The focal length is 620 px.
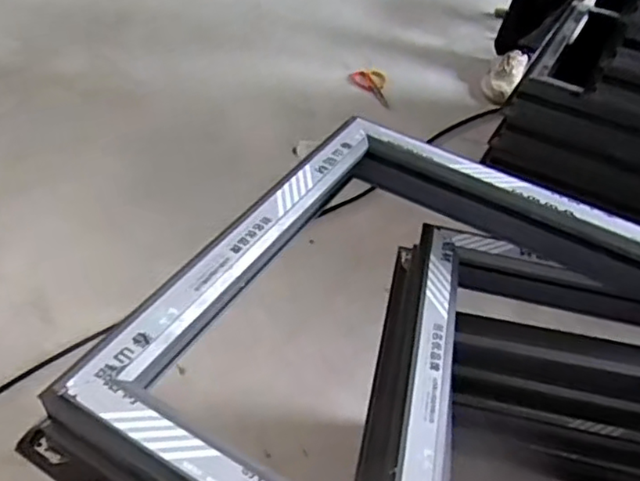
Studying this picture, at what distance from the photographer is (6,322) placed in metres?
1.092

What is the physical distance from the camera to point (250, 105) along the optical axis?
1.655 m

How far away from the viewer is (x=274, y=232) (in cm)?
61.1

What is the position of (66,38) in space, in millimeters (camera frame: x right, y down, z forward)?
(-703, -558, 1725)

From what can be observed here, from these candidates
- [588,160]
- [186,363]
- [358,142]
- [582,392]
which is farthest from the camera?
[588,160]

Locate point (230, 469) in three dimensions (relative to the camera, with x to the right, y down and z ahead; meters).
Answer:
(-0.062, 0.158, 0.429)

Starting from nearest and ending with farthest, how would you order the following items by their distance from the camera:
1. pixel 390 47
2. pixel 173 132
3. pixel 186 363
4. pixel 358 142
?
pixel 358 142 < pixel 186 363 < pixel 173 132 < pixel 390 47

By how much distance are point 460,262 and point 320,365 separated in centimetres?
36.5

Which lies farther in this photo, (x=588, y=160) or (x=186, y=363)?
(x=588, y=160)

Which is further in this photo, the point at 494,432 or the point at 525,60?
the point at 525,60

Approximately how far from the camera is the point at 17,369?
3.441ft

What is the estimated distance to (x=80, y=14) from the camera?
5.936 feet

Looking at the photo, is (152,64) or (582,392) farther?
(152,64)

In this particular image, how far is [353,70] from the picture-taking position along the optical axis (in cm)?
177.5

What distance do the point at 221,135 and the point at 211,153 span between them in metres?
0.059

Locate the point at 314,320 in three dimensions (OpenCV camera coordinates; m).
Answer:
(-0.010, 0.136, 1.070)

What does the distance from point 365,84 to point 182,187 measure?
58.9cm

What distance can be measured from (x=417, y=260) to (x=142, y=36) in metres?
1.345

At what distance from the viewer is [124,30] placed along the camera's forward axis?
1.766 m

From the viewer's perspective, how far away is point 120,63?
5.495 ft

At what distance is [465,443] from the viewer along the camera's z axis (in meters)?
0.884

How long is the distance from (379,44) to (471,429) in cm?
133.9

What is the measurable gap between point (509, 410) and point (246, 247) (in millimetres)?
488
